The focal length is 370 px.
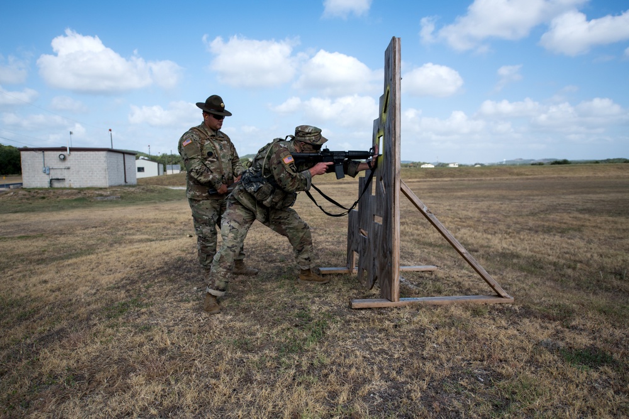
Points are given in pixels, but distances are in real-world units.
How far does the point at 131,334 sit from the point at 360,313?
229 centimetres

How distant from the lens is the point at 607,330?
351cm

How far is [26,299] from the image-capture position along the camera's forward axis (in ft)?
15.0

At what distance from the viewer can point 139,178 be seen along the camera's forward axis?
5441 centimetres

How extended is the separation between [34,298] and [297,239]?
3357 mm

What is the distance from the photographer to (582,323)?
366 centimetres

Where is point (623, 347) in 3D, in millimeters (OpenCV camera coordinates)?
(2676, 1198, 3188)

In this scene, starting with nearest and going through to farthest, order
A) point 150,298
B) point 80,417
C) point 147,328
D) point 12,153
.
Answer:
point 80,417, point 147,328, point 150,298, point 12,153

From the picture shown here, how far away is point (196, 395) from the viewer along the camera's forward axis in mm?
2607

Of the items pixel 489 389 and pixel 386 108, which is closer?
pixel 489 389

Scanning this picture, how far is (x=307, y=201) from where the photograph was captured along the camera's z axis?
766 inches

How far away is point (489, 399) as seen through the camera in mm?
2555

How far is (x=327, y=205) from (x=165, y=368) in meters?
13.9

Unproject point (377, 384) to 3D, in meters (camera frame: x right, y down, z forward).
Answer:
(0.47, 1.31, 2.74)

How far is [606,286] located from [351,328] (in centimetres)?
392

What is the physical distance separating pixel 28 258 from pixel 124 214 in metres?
8.13

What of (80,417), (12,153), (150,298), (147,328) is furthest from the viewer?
(12,153)

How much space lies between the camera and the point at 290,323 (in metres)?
3.75

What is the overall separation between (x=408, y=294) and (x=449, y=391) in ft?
6.70

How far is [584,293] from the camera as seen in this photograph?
15.8 ft

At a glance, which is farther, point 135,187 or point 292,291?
point 135,187

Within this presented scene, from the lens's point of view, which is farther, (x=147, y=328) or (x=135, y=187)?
(x=135, y=187)

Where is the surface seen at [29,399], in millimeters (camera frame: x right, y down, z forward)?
(-2023, 1347, 2611)
